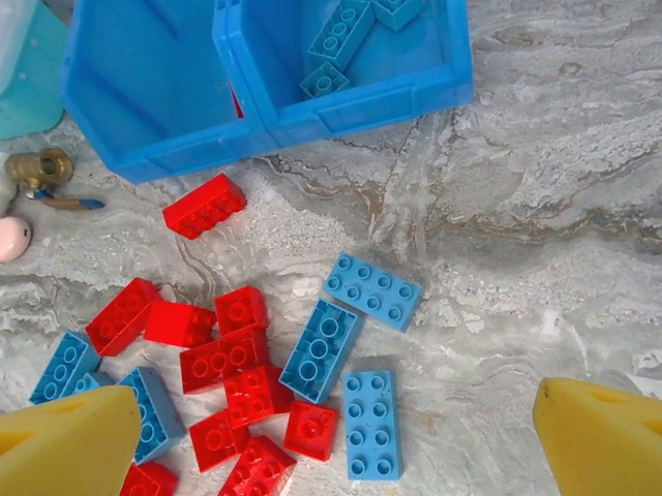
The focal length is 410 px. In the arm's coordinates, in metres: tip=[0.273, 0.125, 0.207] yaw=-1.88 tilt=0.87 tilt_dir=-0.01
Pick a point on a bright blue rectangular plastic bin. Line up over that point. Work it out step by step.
Bright blue rectangular plastic bin: at (387, 87)
Going straight down, the gripper lands at: (433, 405)
Error right in the picture ≈ -0.004 m
Error up in the picture ≈ 0.209 m
Picture right, in the arm's axes = (cos(yaw), sin(yaw)) = (cos(-1.88), sin(-1.88)) = (-0.304, -0.953)
Picture up, in the arm's axes = (-sin(yaw), cos(yaw)) = (0.953, -0.304)
Move = error right · picture right + error up · picture up = -0.004 · (-0.304, -0.953) + 0.209 · (0.953, -0.304) = (0.200, -0.060) m
Goal = tip + move = (0.273, 0.125) + (0.200, -0.060) = (0.473, 0.065) m
Distance to move = √(0.200² + (-0.060)²) = 0.209 m
Lined up before the move (within 0.02 m)? 0.209 ≥ 0.02, so no
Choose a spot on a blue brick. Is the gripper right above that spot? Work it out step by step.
Blue brick: at (311, 372)
Going straight down, the gripper lands at: (433, 405)
Error right in the picture ≈ -0.080 m
Error up in the picture ≈ 0.023 m
Picture right, in the arm's axes = (cos(yaw), sin(yaw)) = (cos(-1.88), sin(-1.88)) = (-0.304, -0.953)
Picture up, in the arm's axes = (-sin(yaw), cos(yaw)) = (0.953, -0.304)
Move = error right · picture right + error up · picture up = -0.080 · (-0.304, -0.953) + 0.023 · (0.953, -0.304) = (0.046, 0.069) m
Goal = tip + move = (0.273, 0.125) + (0.046, 0.069) = (0.319, 0.194) m
Distance to move = √(0.046² + 0.069²) = 0.083 m
Lined up (within 0.02 m)? 0.083 ≥ 0.02, so no
